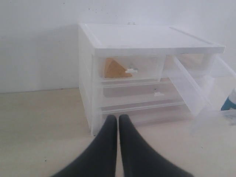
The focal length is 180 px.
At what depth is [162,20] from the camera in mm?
658

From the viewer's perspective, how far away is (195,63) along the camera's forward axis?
486 mm

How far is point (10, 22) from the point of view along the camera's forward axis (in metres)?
0.53

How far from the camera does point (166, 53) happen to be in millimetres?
419

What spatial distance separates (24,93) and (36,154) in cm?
28.0

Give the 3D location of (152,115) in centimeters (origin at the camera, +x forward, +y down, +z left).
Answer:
(52.4, 10.2, -10.1)

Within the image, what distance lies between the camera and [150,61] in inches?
17.29

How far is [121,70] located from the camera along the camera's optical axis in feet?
1.40

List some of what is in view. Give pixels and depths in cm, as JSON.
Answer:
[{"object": "chest", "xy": [147, 38], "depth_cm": 47.5}, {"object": "yellow sponge", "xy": [114, 69], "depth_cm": 41.8}]

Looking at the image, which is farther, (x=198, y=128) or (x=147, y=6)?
(x=147, y=6)

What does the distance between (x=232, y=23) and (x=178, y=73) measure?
1.565 ft

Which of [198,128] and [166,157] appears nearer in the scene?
[166,157]

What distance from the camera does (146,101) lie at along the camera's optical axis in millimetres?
494

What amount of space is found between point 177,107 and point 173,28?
0.28 metres

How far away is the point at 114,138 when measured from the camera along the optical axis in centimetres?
8.7

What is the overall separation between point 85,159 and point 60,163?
0.38 meters

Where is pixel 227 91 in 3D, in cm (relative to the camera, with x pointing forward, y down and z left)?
(76.9, 4.7, -46.2)

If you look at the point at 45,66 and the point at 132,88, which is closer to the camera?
the point at 132,88
